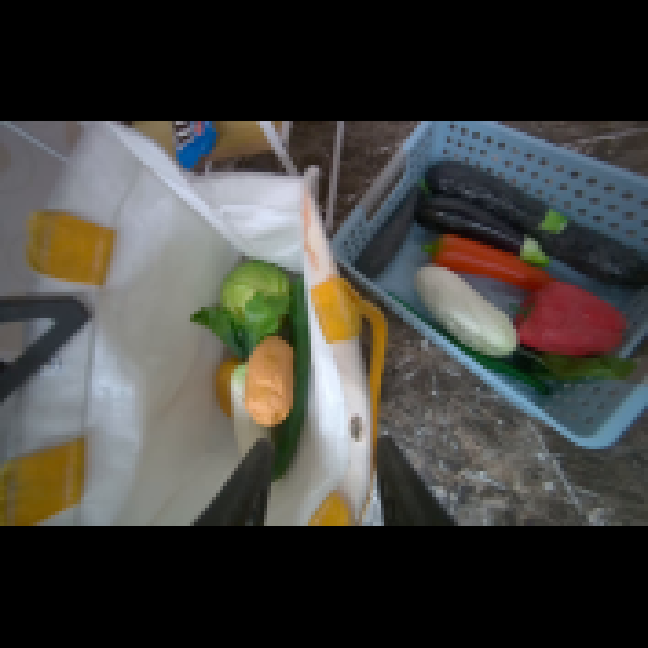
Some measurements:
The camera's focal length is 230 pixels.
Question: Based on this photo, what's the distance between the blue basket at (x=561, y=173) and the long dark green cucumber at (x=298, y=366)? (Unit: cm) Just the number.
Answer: 34.2

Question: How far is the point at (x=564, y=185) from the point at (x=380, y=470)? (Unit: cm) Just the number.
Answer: 34.5

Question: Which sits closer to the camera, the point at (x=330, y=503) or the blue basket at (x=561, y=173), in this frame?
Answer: point at (x=330, y=503)

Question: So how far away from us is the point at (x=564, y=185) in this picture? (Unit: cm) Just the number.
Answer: 24.5

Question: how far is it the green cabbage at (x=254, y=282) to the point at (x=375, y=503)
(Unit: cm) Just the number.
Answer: 30.0

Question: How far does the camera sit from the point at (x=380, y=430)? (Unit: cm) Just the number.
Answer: 29.9

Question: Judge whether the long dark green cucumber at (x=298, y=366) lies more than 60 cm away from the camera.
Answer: no

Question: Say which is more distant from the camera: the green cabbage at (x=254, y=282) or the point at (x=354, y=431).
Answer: green cabbage at (x=254, y=282)

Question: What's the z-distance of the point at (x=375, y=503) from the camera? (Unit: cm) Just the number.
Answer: 28.5

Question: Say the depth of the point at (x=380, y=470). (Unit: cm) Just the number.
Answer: 8.7

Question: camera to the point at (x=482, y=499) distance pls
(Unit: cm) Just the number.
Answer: 25.6

